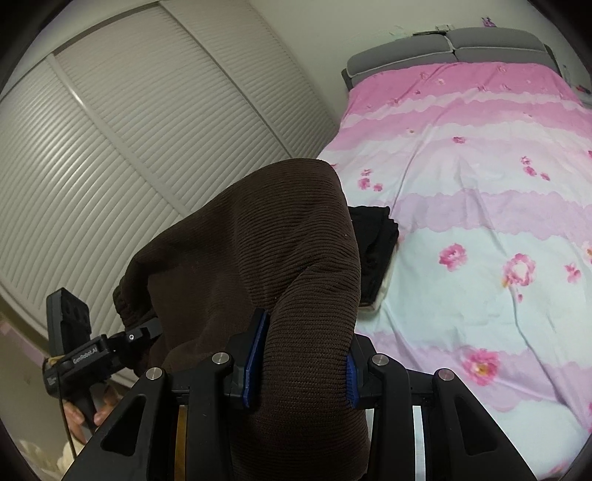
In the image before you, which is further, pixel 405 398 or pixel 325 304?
pixel 325 304

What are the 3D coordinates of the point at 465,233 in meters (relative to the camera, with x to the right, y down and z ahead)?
(0.380, -0.049, 0.424)

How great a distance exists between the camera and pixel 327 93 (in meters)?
1.906

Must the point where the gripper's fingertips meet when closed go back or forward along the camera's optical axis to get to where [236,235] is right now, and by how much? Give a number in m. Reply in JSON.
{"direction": "forward", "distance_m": 0.022}

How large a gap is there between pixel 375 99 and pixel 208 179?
108.3cm

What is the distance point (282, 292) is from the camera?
114 millimetres

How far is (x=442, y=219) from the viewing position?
48.4 centimetres

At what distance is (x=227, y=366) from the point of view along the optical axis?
0.073 m

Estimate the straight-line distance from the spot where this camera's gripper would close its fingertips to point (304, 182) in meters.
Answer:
0.085

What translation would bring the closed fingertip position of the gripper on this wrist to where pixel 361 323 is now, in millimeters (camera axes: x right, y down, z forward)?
(139, 119, 361)

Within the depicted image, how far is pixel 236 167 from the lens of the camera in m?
1.312

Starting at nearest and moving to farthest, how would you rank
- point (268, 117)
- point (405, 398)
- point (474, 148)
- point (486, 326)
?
point (405, 398) → point (486, 326) → point (474, 148) → point (268, 117)

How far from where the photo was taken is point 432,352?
354 millimetres

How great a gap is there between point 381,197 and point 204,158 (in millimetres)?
993

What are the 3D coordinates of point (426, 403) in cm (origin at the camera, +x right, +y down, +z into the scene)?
(4.7, 5.5, 6.2)

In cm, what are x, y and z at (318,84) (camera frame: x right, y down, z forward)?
(18.7, -172.4, 184.5)

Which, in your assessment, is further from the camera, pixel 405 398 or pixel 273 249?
pixel 273 249

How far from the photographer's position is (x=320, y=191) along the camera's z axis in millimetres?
140

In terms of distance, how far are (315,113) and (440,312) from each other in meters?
2.101

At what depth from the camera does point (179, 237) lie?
6.86 inches

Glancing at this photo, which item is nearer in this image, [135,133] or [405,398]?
[405,398]

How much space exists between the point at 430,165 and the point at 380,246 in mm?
363

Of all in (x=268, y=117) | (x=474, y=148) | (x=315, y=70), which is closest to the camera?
(x=474, y=148)

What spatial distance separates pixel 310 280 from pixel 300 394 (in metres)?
0.054

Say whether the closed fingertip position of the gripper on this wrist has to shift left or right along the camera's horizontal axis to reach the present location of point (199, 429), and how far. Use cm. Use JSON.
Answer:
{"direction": "left", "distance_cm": 2.8}

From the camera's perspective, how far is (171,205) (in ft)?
3.298

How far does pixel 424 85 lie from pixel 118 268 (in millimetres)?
1826
